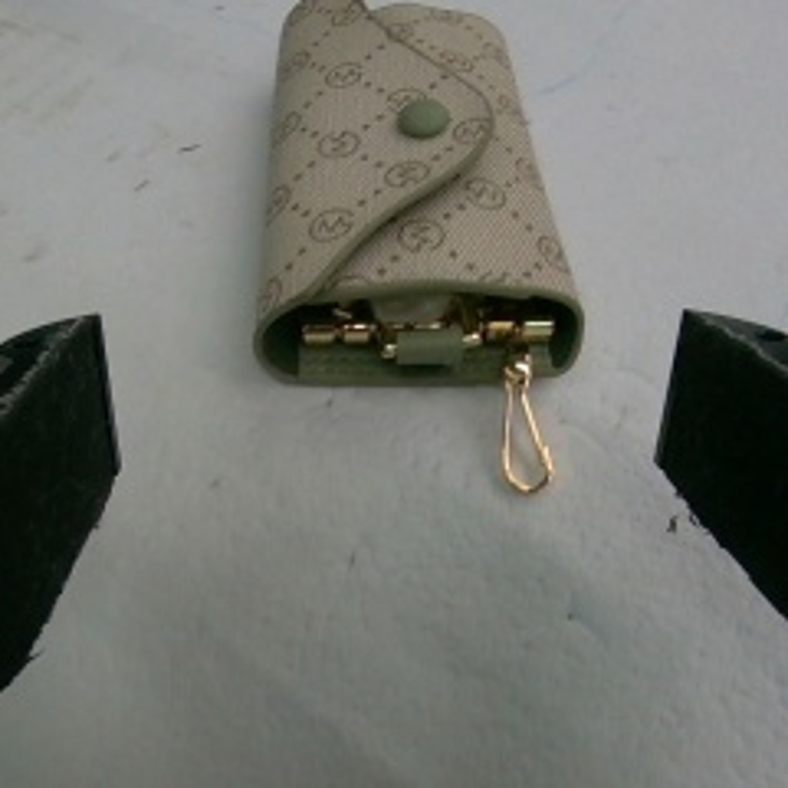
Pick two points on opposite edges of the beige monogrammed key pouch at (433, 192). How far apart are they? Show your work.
True size ≈ 5.5 cm
Edge pixels: (270, 192), (543, 192)
Size in the image = 543 - 270 = 273 px
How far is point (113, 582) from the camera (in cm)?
12.0
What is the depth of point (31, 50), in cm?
21.4
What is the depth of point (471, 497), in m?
0.129
